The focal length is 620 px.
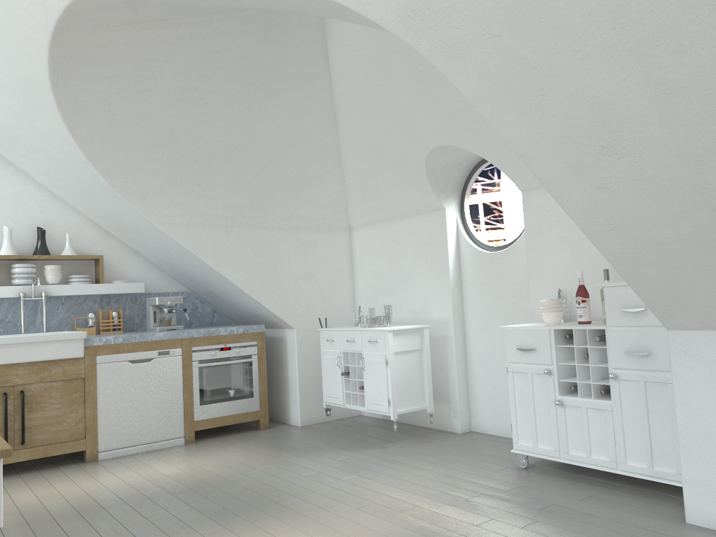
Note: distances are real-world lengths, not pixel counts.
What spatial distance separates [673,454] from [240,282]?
3.67 metres

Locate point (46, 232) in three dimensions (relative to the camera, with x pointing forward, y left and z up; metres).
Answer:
(5.68, 2.85, 0.16)

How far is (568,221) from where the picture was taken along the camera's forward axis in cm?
429

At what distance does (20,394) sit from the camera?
461 centimetres

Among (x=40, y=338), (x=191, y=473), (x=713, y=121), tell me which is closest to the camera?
(x=713, y=121)

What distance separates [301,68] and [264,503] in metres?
2.96

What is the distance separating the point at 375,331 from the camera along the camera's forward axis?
4.99 meters

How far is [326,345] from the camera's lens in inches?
218

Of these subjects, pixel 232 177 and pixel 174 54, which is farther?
pixel 232 177

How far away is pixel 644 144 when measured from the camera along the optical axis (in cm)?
212

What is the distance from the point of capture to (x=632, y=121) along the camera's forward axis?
2065mm

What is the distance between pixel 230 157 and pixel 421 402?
253 centimetres

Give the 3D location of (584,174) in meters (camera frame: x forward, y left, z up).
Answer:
(2.38, -0.87, 0.29)

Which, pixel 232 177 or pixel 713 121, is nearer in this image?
pixel 713 121

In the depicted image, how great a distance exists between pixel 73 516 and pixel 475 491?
2.30 metres

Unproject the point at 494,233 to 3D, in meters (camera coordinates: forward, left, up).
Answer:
(41.49, -9.15, 1.07)

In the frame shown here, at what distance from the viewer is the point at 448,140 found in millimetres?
4599

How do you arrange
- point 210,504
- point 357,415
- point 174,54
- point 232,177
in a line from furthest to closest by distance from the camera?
1. point 357,415
2. point 232,177
3. point 174,54
4. point 210,504

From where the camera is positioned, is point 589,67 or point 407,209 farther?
point 407,209

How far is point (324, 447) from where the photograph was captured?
4.90 meters

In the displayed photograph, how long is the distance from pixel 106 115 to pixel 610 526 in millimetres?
3938

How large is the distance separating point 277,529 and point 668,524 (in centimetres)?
189

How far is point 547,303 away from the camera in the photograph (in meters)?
3.99
